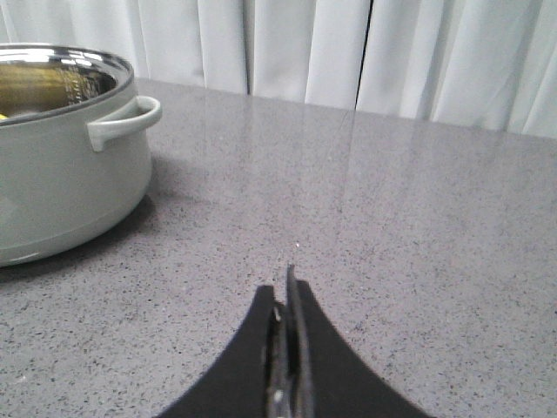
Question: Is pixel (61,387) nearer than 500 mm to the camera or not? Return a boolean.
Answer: true

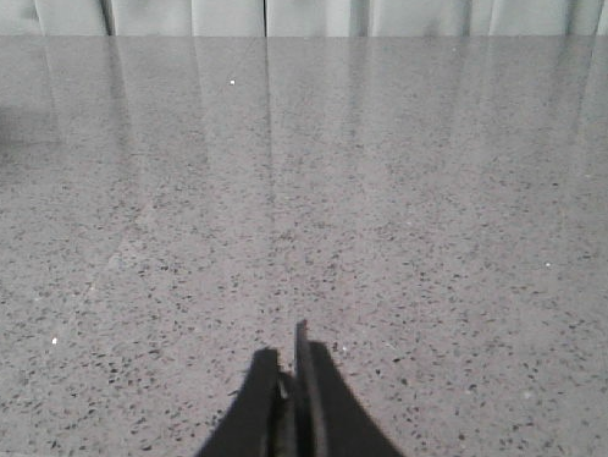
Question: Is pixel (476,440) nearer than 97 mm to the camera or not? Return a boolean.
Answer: false

